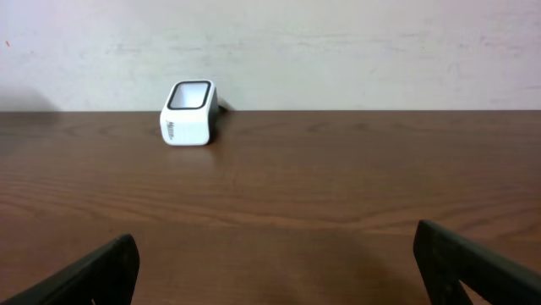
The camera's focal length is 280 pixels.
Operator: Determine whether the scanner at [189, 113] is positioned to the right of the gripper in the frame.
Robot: Nope.
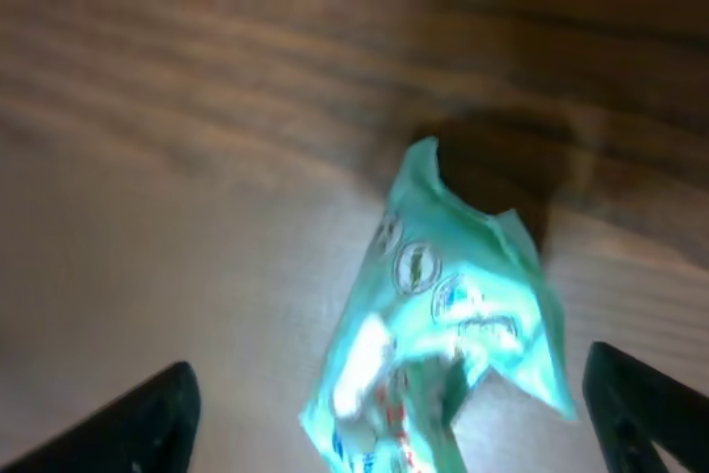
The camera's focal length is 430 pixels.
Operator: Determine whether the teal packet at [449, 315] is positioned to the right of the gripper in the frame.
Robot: Yep.
